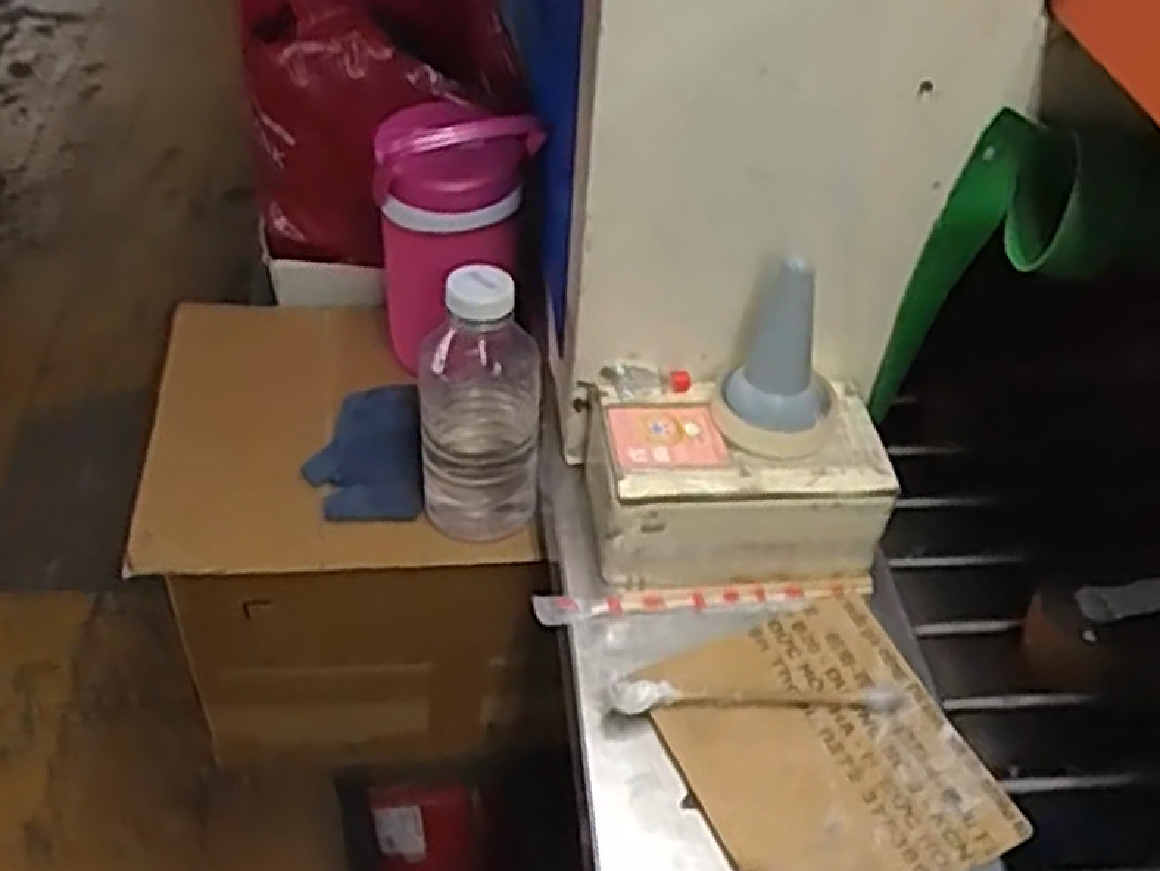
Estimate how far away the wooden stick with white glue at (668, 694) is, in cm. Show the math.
Edge pixels: (608, 696), (904, 696)
Real size ≈ 18.6 cm
Apparent size = 904 - 608 = 296 px
Focal length ≈ 1140 px
Depth = focal length · real size / apparent size = 1140 · 18.6 / 296 = 71.6 cm
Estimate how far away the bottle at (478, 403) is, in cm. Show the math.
Edge pixels: (478, 263), (478, 543)
Real size ≈ 21.3 cm
Apparent size = 543 - 263 = 280 px
Depth = focal length · real size / apparent size = 1140 · 21.3 / 280 = 86.7 cm
